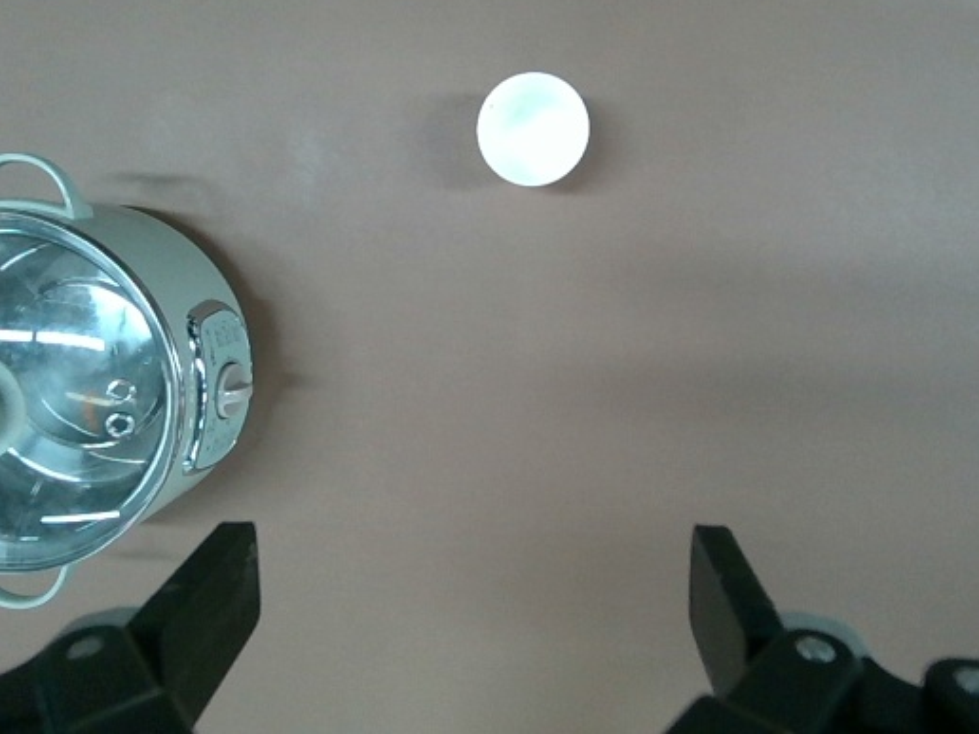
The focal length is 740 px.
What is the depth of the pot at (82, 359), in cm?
49.9
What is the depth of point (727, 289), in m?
0.598
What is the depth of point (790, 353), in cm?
60.2
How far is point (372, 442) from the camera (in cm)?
61.2
